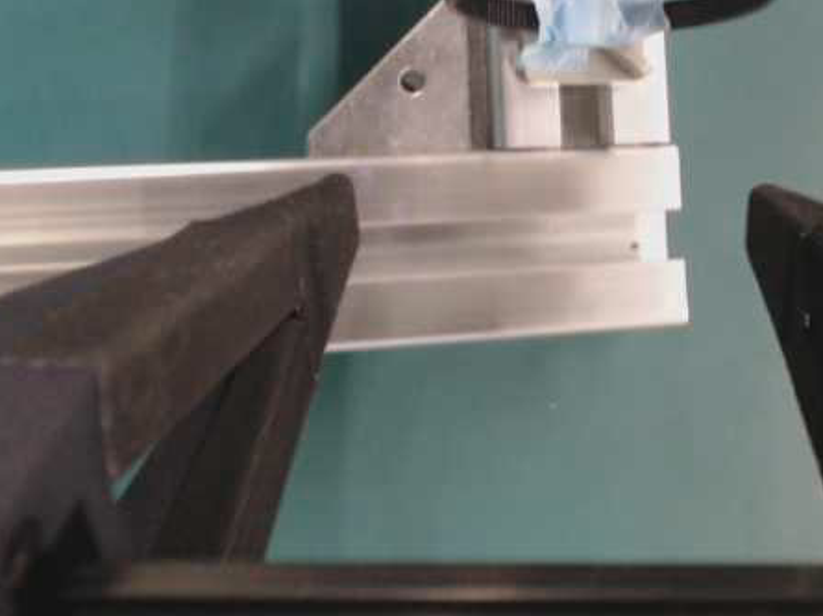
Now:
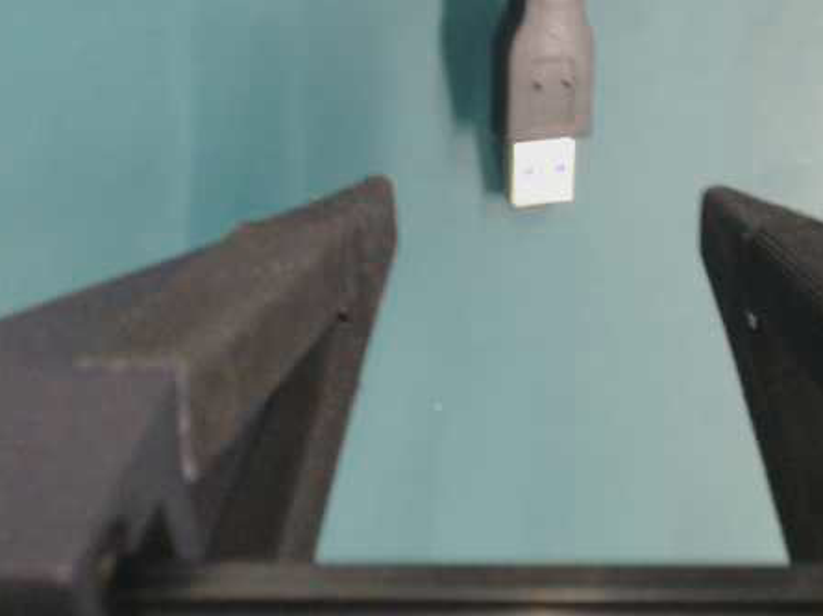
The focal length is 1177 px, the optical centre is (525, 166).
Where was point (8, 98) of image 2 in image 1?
out of view
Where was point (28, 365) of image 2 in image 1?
on the gripper
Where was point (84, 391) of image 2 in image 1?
on the gripper
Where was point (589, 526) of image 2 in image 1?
out of view
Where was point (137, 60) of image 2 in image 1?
out of view
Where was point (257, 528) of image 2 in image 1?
on the gripper
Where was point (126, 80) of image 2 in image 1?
out of view
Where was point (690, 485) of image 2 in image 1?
out of view
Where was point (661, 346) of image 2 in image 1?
out of view
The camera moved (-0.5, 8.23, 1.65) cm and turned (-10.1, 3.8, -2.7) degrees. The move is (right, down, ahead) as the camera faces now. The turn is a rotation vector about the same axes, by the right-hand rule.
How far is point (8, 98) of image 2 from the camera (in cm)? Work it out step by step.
In image 1: out of view, so can't triangulate
Depth ≈ 19.2 cm
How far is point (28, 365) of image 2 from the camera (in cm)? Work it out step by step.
In image 1: it moves with the camera, so can't triangulate
Depth ≈ 8.1 cm
